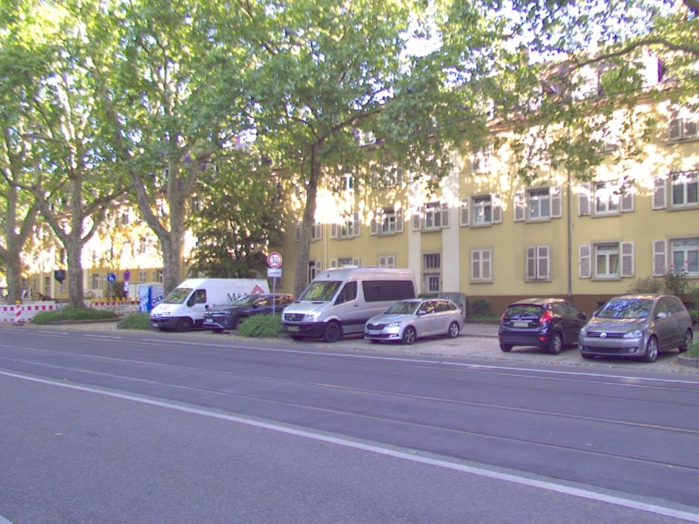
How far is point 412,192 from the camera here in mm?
34870

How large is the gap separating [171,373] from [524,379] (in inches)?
259

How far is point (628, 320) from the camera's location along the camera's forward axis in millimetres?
13605

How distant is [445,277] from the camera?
3300cm

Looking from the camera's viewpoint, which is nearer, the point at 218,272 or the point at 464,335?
the point at 464,335

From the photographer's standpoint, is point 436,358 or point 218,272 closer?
point 436,358

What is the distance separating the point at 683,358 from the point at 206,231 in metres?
34.7

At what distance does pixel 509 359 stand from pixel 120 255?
50569 millimetres

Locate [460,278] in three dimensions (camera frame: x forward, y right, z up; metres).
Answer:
(32.44, 6.17, -0.91)

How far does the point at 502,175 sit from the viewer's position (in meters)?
30.7

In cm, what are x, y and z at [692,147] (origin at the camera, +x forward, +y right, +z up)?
(2441, 1479, 482)

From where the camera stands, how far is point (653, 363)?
13083 millimetres

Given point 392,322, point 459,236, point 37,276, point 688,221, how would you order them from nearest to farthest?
point 392,322 → point 688,221 → point 459,236 → point 37,276

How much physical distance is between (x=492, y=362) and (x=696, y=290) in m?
13.1

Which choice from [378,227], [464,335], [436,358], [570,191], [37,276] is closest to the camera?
[436,358]

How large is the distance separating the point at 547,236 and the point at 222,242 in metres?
23.4

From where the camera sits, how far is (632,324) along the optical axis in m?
13.3

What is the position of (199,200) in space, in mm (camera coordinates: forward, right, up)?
(51185, -12259, 4891)

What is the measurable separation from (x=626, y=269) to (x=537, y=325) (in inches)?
522

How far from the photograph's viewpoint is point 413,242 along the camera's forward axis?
34.6 metres

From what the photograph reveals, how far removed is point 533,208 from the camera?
29.9 metres

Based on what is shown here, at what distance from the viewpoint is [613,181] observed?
26.9 metres

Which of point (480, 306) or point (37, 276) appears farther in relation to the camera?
point (37, 276)
